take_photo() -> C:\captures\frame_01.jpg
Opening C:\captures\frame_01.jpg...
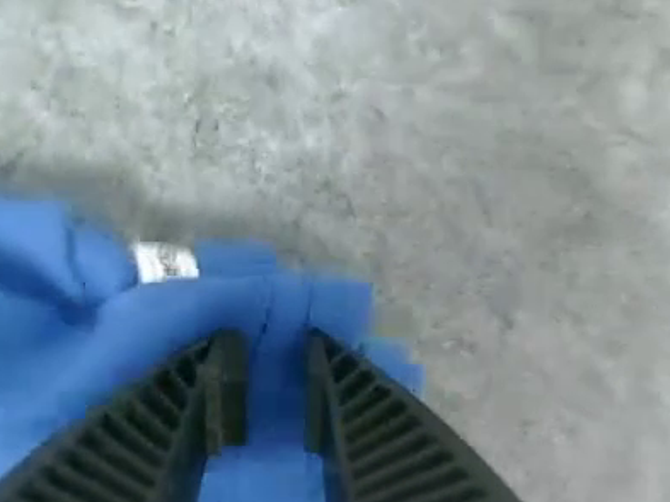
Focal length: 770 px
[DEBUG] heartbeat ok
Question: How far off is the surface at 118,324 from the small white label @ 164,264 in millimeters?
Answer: 13mm.

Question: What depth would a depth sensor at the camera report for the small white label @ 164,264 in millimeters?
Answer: 131mm.

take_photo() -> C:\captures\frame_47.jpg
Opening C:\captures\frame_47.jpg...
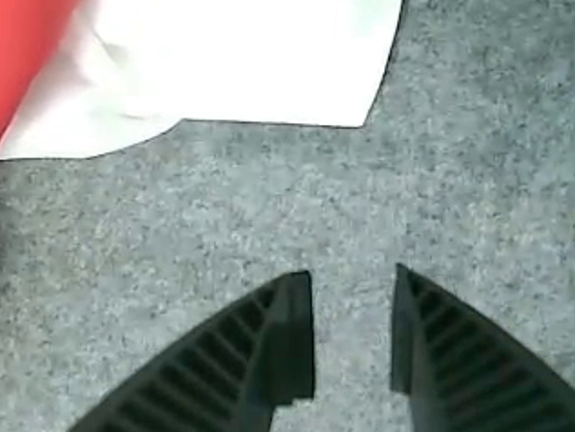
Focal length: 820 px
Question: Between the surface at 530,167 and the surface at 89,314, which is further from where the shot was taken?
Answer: The surface at 89,314.

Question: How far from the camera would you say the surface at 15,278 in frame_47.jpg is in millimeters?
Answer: 252mm.

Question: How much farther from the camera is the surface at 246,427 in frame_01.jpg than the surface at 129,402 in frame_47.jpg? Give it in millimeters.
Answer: 23mm.

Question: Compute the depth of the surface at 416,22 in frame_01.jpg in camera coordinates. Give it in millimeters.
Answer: 154mm.

